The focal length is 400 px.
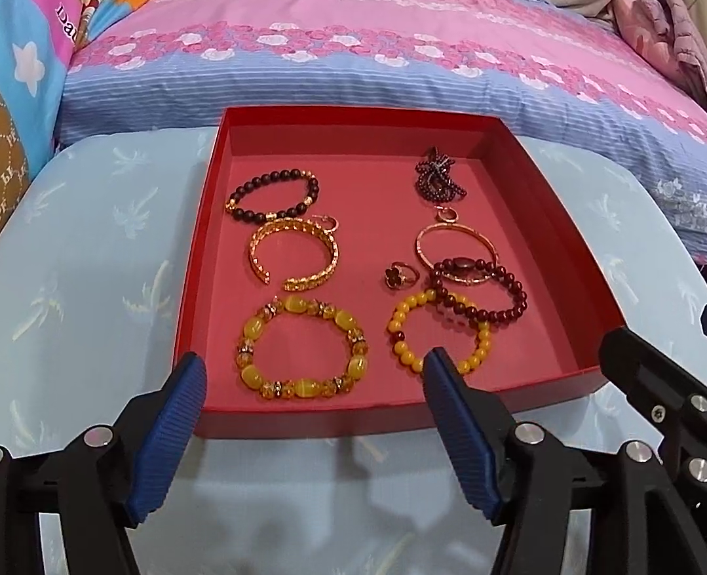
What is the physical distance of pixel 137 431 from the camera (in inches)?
2.98

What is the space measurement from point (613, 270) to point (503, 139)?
14.9 centimetres

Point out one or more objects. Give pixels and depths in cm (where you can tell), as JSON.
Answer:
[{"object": "yellow bead bracelet", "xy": [302, 351]}, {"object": "gold bangle", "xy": [295, 252]}, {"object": "dark red bead bracelet", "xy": [482, 292]}, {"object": "ring", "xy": [401, 273]}, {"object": "red tray", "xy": [561, 216], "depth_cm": 25.5}, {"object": "round light-blue table", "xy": [82, 282], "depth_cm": 23.0}]

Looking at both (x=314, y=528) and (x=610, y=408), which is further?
(x=610, y=408)

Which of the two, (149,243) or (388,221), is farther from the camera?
(388,221)

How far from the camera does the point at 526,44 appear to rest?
544 millimetres

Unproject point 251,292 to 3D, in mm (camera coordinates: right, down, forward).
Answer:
(-62, 3, 243)

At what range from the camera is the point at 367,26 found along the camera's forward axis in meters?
0.473

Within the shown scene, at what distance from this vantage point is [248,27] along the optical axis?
0.432m

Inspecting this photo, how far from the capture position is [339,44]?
419mm

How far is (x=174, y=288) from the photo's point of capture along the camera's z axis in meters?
0.238

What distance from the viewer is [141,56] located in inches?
14.31

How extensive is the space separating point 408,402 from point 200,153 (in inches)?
11.07

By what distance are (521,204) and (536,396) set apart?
17.0 centimetres

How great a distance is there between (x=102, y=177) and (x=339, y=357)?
25.9cm

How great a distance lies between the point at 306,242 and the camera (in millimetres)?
272

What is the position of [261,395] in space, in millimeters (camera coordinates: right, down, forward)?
(-47, 57, 202)

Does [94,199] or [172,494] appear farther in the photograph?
[94,199]
